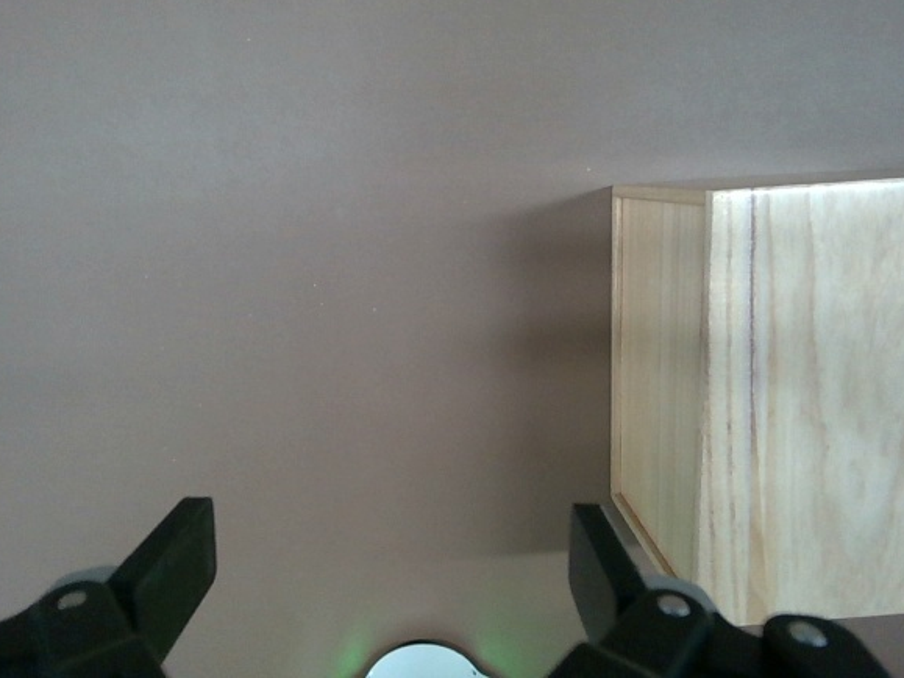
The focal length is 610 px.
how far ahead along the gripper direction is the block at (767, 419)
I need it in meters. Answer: approx. 0.272 meters
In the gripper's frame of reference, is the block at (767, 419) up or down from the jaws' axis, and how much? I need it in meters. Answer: 0.042 meters down
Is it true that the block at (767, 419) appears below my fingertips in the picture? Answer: no
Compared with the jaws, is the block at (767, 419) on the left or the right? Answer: right
